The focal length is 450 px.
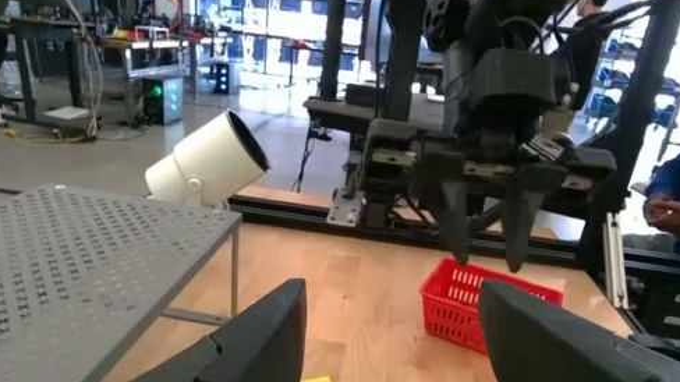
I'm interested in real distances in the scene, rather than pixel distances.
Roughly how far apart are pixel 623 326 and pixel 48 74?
202.76 inches

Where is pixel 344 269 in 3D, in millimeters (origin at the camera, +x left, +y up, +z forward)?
(-7, -116, 656)

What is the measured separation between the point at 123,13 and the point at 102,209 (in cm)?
452.9

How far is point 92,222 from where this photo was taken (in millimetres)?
412

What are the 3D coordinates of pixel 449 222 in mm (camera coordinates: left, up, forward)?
(-77, -22, 316)

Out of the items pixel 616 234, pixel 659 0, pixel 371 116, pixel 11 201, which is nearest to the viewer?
pixel 11 201

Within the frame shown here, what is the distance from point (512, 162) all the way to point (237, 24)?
15.197ft

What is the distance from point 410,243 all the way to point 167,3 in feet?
14.931

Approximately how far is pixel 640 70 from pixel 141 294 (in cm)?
68.9

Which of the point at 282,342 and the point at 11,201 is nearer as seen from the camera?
the point at 282,342

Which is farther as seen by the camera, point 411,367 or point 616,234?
point 616,234

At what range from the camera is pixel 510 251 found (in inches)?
12.14

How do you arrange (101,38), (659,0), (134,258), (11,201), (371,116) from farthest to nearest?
(101,38), (371,116), (659,0), (11,201), (134,258)

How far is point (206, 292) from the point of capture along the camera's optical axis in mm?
565

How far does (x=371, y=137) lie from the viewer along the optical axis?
1.069ft

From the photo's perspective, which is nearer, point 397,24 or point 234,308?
point 234,308

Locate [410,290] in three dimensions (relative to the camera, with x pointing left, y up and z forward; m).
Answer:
(-0.098, -0.138, 0.617)

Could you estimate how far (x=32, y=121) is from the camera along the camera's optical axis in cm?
395.8

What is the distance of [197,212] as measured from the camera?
45.7 centimetres

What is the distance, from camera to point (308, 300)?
0.571 meters

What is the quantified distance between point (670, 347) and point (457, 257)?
43.3cm

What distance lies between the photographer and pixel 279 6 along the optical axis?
440.0 cm

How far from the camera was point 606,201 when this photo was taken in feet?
2.302
